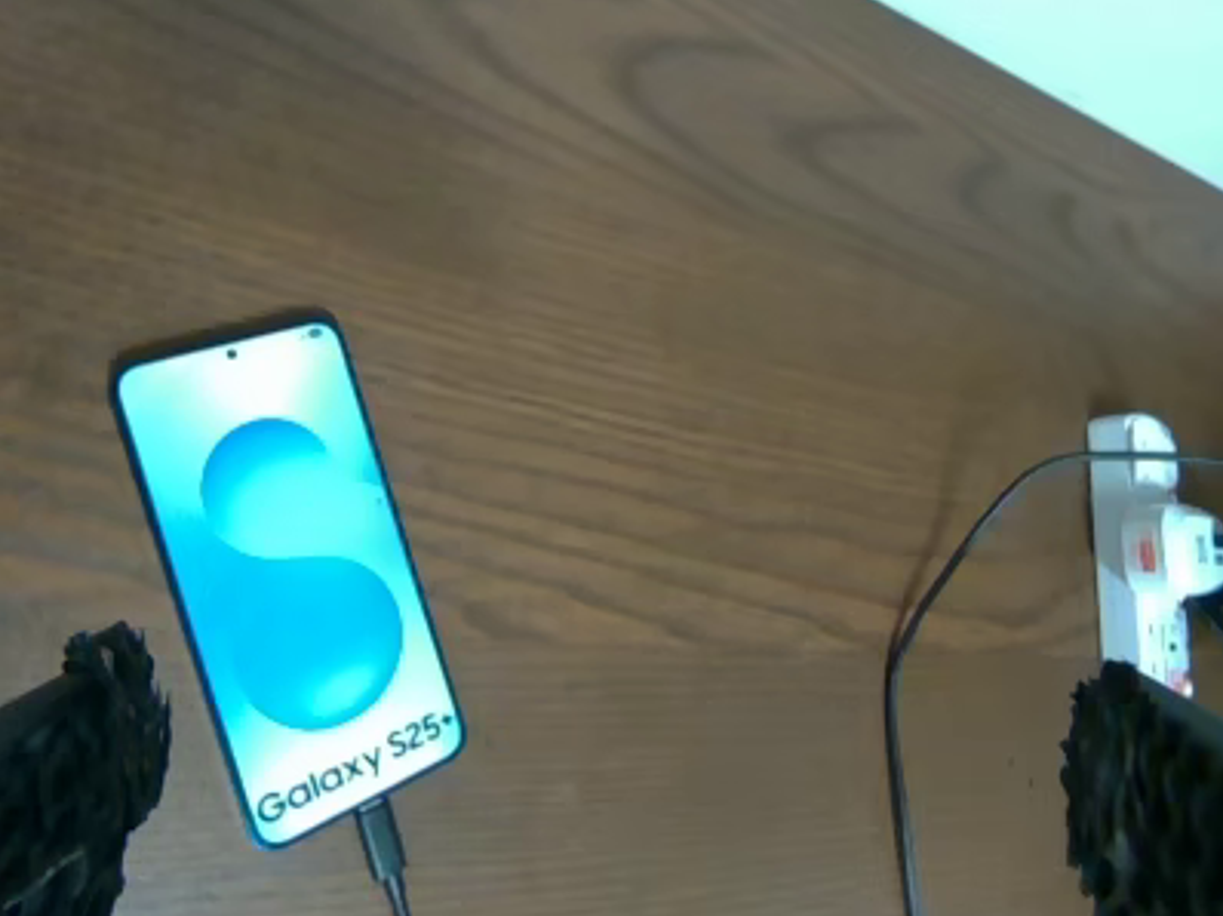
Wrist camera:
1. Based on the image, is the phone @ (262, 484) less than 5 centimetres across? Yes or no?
No
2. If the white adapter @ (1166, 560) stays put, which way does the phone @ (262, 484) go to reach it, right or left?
right
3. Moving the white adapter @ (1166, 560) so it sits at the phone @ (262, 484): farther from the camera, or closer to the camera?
closer
